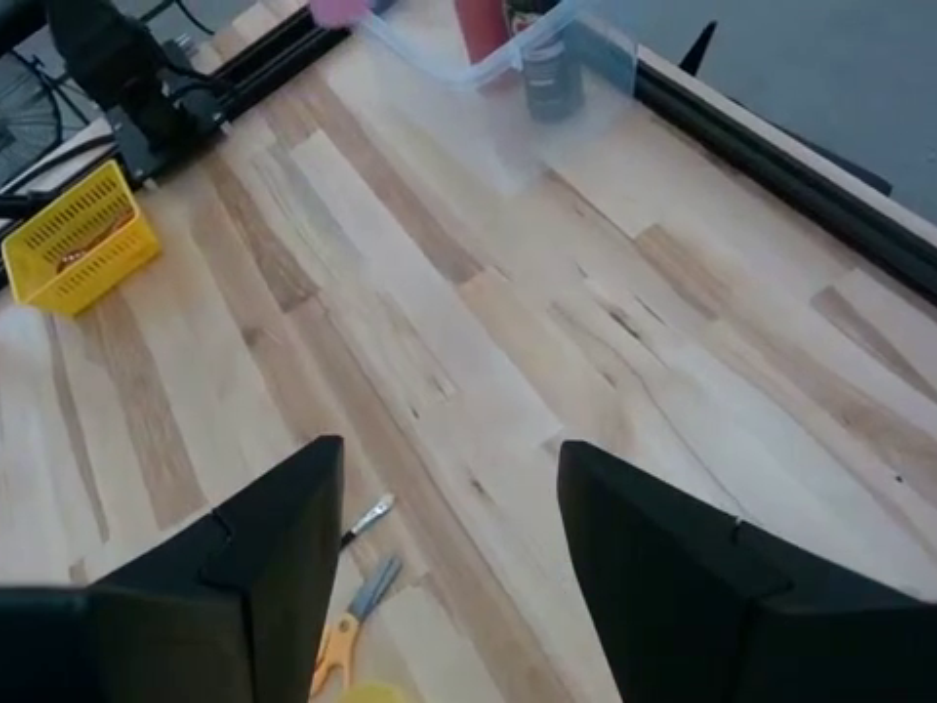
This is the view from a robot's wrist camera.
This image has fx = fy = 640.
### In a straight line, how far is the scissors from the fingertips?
The scissors lies roughly 359 mm from the fingertips.

